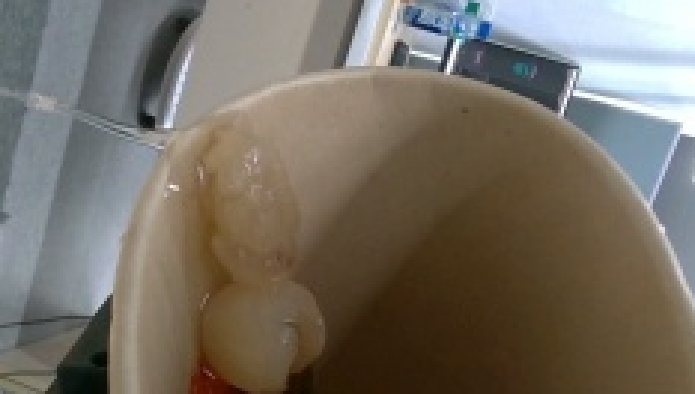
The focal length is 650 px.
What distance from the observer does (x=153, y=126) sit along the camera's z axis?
2.054 m

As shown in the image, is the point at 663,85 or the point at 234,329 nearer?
the point at 234,329

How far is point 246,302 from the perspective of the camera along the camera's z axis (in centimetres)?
9.9

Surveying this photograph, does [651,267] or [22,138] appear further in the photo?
[22,138]

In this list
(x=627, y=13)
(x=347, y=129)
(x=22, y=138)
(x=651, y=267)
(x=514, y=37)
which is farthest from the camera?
(x=514, y=37)

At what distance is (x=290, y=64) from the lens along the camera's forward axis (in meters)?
1.464

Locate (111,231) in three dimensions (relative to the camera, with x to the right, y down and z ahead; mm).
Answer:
(-746, 109, 2011)

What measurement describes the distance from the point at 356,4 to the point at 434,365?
138.4 cm

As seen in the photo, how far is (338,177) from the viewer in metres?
0.109

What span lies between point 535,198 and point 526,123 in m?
0.011

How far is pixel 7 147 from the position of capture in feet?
4.711

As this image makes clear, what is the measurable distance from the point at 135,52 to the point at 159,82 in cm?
20.1

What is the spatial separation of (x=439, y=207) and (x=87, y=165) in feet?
5.984

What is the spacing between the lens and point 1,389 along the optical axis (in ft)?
5.056

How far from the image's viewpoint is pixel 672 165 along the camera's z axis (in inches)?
88.62

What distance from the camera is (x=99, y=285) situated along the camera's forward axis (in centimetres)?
202.9

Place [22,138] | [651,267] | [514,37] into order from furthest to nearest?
[514,37]
[22,138]
[651,267]

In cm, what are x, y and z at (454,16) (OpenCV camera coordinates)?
(24.3, -40.8, 153.3)

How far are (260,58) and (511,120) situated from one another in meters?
1.429

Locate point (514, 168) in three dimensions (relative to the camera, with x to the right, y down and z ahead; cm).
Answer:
(2.5, -0.4, 9.9)

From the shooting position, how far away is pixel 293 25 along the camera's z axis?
1466 millimetres

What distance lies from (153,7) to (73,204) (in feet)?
2.023

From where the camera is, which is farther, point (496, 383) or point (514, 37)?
point (514, 37)
